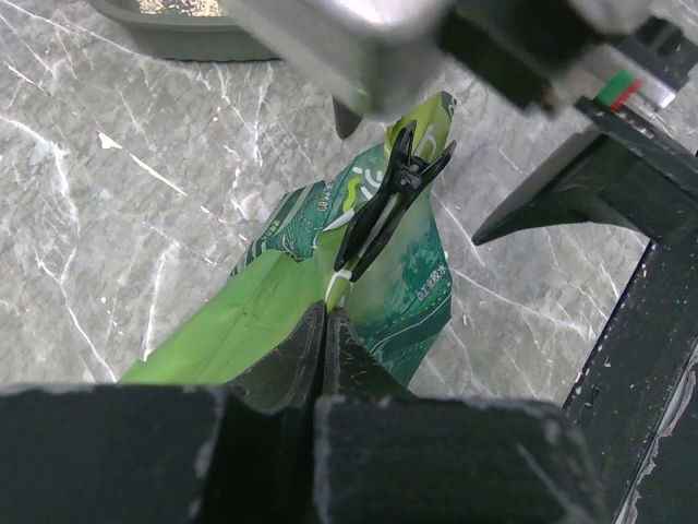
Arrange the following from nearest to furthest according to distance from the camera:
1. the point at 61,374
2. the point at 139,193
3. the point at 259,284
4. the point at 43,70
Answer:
the point at 259,284
the point at 61,374
the point at 139,193
the point at 43,70

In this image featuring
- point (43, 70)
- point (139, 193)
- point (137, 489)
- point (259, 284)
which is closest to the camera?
point (137, 489)

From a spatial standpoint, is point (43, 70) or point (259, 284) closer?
point (259, 284)

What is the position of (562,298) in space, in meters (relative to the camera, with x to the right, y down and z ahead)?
(0.171, 0.027, 0.338)

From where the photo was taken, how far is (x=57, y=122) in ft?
1.18

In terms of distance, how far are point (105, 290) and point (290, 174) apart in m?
0.17

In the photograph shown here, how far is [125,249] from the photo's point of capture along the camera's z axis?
0.33 m

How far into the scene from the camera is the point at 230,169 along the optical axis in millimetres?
355

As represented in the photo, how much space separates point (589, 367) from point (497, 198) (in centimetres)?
15.1

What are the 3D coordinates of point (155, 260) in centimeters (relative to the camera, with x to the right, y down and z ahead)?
(-14.9, -0.3, 32.9)

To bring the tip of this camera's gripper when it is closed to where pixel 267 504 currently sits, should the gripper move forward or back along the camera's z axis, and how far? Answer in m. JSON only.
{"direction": "back", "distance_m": 0.092}

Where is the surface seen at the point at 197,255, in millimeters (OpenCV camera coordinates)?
(-116, -7, 332)

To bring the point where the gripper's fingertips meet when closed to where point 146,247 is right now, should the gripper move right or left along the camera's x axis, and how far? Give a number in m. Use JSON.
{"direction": "left", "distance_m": 0.151}

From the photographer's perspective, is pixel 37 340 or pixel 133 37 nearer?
pixel 37 340

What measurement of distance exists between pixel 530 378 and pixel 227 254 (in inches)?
9.81

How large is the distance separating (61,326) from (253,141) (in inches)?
8.11

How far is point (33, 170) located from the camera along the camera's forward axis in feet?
1.13

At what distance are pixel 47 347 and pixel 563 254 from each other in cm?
40.3

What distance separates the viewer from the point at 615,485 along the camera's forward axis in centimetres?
29.7

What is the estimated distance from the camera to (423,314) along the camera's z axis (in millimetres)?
218

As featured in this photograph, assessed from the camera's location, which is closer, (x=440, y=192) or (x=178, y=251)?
(x=178, y=251)

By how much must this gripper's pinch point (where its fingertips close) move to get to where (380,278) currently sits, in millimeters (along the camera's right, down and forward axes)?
(21, -11, 43)

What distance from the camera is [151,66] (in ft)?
1.25

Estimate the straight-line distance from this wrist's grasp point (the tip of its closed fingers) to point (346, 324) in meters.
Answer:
0.03

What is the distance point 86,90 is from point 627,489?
532 mm

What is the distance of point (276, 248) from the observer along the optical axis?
0.23 metres

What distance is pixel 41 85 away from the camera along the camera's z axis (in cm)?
36.9
